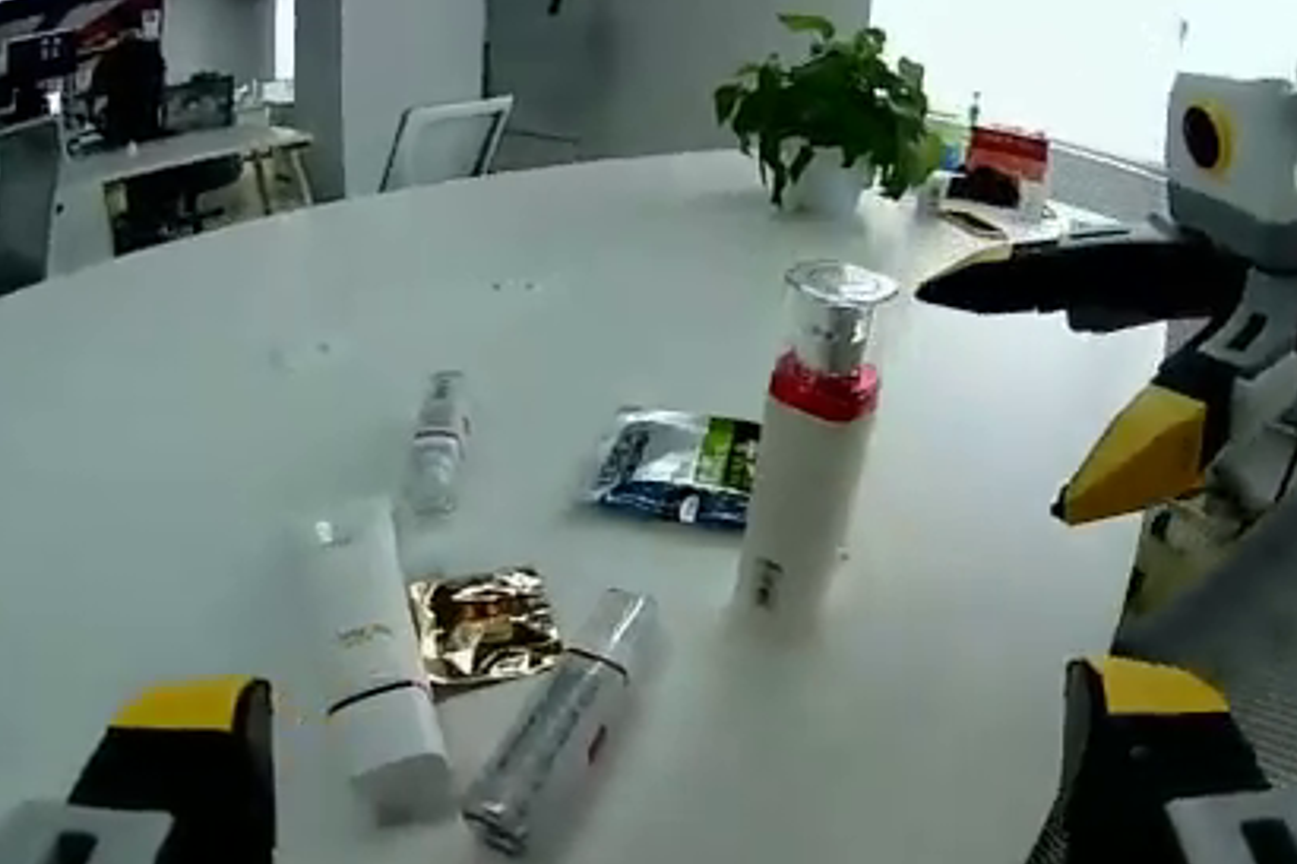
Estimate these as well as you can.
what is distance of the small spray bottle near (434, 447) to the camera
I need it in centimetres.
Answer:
36.9 centimetres.
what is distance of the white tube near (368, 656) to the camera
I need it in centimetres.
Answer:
22.8 centimetres.
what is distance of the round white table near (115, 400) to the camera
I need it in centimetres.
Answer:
42.4 centimetres.
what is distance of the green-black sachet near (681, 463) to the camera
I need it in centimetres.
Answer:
40.6 centimetres.
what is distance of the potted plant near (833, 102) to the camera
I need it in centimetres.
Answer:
95.4 centimetres.
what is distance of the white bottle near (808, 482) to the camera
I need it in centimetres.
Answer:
25.4 centimetres.
